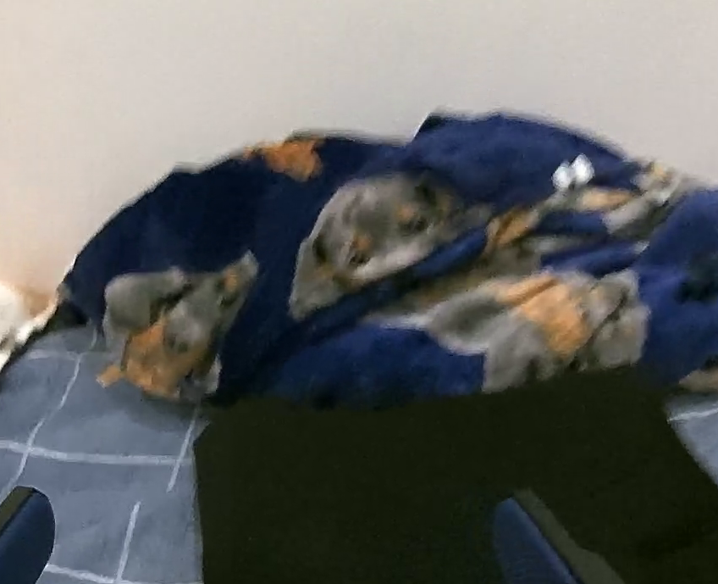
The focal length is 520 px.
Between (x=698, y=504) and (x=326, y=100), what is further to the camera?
(x=326, y=100)

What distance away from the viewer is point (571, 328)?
1.159 feet

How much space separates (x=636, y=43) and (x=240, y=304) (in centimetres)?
48.8

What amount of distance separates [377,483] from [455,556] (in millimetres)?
67

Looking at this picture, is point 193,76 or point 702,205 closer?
point 702,205

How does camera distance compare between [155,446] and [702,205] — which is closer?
[155,446]

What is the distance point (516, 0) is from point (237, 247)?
1.194 ft

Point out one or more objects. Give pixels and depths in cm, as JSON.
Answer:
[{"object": "blue checked bedsheet", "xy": [68, 445], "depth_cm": 33.4}, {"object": "crumpled blue blanket", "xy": [483, 258], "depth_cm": 37.4}, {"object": "black pants", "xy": [440, 555], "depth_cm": 22.0}]

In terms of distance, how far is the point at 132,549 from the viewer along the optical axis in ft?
0.839

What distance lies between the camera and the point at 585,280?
0.384 metres

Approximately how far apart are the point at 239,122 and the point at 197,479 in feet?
1.079

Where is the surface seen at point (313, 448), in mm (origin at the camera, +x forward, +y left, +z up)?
(303, 26, -93)

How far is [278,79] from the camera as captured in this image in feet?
1.508

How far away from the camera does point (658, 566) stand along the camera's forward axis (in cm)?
21.2

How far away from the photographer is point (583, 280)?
38.2cm

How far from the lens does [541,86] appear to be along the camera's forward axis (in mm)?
479

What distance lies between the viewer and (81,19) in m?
0.409

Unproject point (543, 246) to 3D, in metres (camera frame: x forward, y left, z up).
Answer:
(0.402, -0.148, 0.038)
